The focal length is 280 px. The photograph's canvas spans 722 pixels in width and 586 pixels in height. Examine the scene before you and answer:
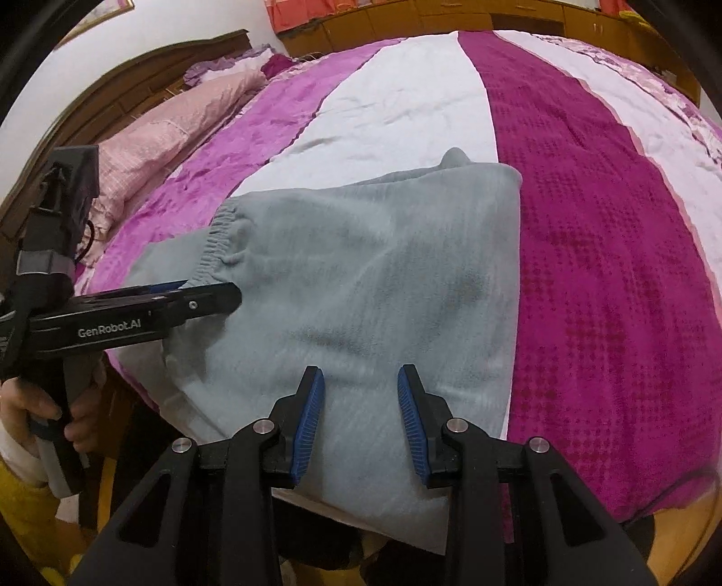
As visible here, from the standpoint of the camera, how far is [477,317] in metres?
0.111

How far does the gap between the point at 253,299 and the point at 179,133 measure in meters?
0.734

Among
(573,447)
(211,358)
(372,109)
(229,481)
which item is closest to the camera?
(229,481)

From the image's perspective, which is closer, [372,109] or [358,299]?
[358,299]

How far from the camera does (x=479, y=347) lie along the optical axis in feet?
0.356

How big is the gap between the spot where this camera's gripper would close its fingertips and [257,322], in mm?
70

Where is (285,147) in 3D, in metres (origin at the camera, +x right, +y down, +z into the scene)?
(-0.110, -0.225, 0.347)

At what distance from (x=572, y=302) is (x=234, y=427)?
0.187 meters

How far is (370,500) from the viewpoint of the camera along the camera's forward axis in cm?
9.4

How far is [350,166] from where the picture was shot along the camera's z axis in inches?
9.16

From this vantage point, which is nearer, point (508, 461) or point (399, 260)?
point (508, 461)

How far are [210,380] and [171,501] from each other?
114 mm

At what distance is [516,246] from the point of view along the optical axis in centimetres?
11.8

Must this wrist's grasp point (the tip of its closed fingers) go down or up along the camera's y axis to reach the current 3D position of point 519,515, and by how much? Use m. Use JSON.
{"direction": "down", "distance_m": 0.021}

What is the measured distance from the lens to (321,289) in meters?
0.144

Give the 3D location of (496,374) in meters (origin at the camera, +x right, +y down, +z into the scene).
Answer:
(0.057, 0.030, 0.104)

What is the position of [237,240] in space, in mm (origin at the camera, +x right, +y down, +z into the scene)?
(-86, -43, 176)

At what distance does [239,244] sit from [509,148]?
0.732 ft

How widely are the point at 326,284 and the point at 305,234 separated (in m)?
0.037

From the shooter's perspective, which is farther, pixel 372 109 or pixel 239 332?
pixel 372 109

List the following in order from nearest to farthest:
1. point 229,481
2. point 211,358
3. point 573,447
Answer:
point 229,481 < point 573,447 < point 211,358

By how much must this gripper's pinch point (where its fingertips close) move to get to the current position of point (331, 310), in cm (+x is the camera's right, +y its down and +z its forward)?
(-1.5, -3.2, 0.4)

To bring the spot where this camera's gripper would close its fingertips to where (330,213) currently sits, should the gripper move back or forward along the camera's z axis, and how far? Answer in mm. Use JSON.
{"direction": "forward", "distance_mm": 26}

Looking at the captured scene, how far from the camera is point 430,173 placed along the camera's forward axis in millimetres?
147

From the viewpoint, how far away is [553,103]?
201mm

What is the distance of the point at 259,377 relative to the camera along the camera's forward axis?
136mm

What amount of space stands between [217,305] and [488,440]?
158mm
